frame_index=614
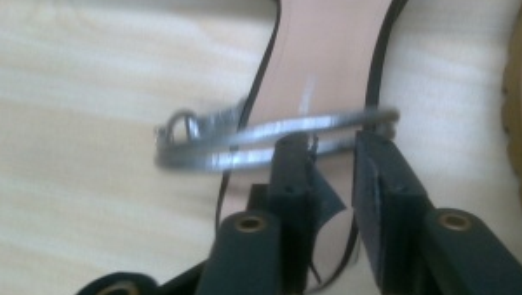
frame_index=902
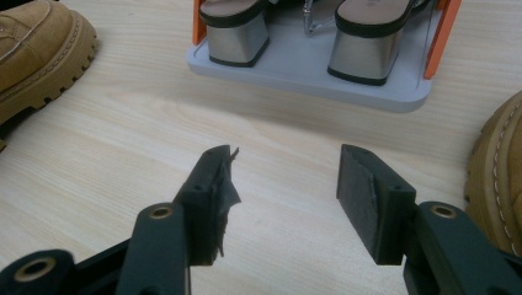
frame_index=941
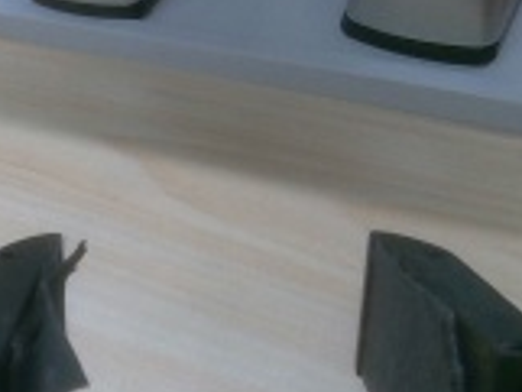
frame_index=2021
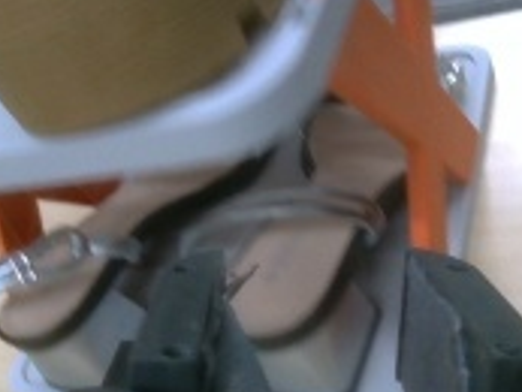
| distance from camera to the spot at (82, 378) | 31.6 cm. |
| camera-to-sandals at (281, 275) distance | 25.7 cm. |
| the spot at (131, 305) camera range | 33.5 cm. |
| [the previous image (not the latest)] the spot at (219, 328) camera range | 19.6 cm. |
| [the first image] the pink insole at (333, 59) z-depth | 15.6 cm. |
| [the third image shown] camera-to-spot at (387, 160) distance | 23.0 cm. |
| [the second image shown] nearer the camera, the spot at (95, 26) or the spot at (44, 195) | The spot at (44, 195). |
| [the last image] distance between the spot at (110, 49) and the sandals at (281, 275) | 13.4 cm. |
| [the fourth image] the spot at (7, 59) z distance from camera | 15.3 cm. |
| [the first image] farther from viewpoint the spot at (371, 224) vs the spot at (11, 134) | The spot at (11, 134). |
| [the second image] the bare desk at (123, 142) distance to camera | 24.8 cm. |
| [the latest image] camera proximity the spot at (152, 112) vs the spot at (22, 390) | The spot at (152, 112). |
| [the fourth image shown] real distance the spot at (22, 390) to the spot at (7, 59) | 24.7 cm. |
